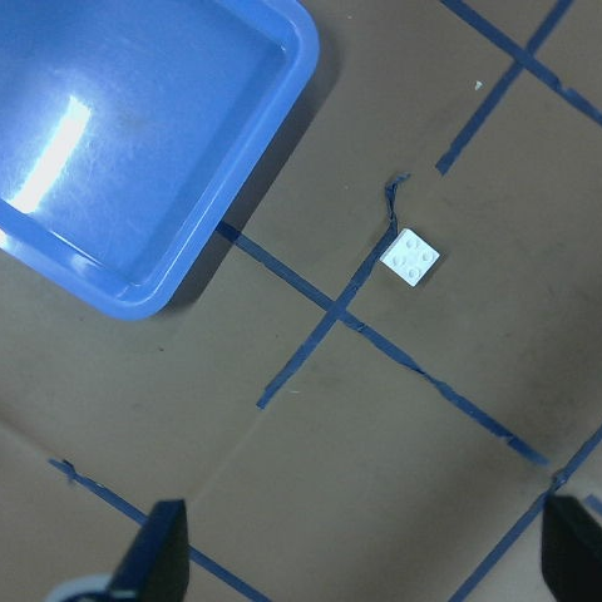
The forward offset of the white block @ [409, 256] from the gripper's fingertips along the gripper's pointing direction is 0.290 m.
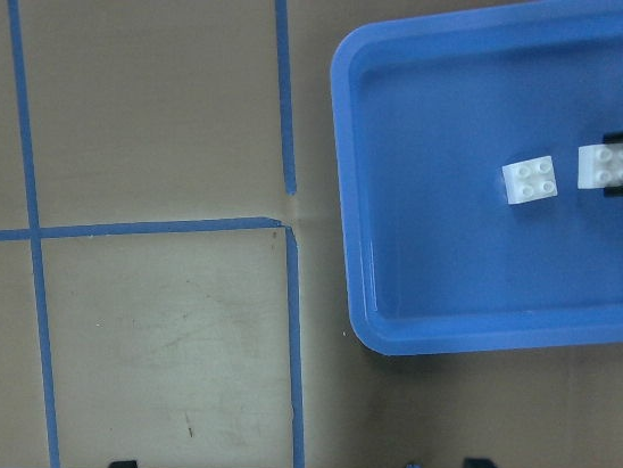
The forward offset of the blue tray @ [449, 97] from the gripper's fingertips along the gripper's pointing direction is 0.302 m.
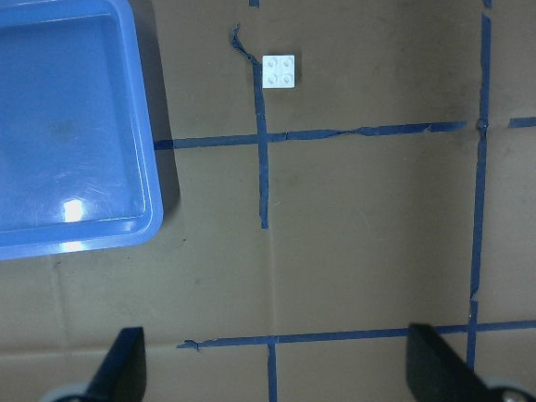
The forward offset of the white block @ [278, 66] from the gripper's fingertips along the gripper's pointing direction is 0.288 m.
